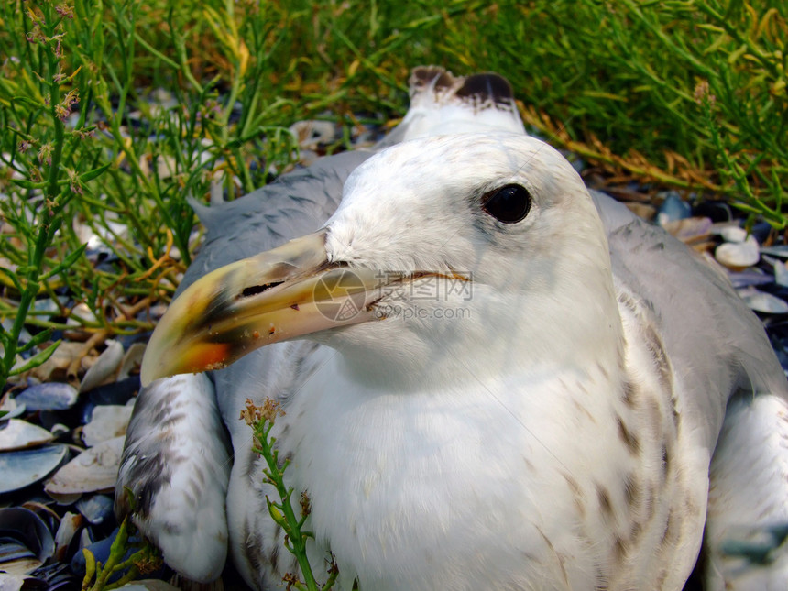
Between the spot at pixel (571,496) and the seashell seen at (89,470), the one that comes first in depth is the spot at pixel (571,496).
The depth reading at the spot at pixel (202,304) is 40.8 centimetres.
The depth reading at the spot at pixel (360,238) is 40.8 centimetres.
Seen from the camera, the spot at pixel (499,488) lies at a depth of 41.8 centimetres.
